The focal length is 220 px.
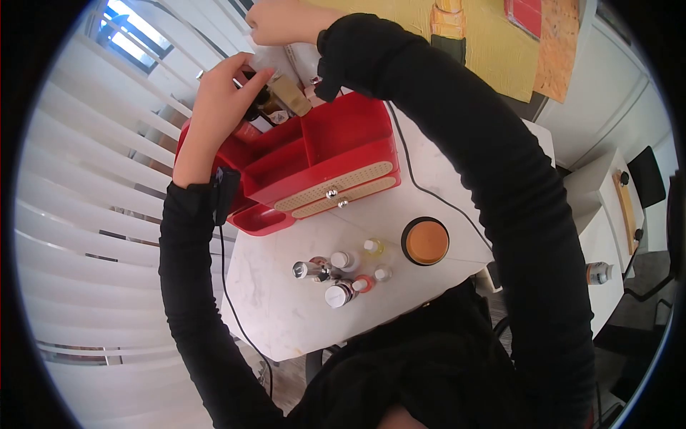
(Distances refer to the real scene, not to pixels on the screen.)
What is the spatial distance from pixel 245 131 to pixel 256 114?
31 mm

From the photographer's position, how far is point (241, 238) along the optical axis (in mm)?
494

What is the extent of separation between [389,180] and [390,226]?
8.8 cm

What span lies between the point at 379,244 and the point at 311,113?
9.35 inches

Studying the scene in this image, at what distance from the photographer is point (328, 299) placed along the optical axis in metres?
0.334

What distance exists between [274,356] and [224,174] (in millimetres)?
418

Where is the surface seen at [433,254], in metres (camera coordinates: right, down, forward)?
(0.111, 0.040, 0.280)

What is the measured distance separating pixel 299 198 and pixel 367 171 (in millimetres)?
111

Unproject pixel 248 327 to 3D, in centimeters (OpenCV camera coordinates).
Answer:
(-25.1, 25.2, 45.2)

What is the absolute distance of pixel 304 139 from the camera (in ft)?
0.906

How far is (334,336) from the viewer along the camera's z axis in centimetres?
39.4

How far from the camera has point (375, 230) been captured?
407 mm

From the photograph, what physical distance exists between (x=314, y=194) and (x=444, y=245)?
0.681 ft

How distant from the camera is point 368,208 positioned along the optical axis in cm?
41.7

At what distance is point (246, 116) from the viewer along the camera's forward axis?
26.7cm

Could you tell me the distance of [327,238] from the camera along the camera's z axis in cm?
43.3

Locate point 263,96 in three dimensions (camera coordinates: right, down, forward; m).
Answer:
(-0.126, -0.185, 0.259)

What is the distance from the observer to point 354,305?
0.395 metres
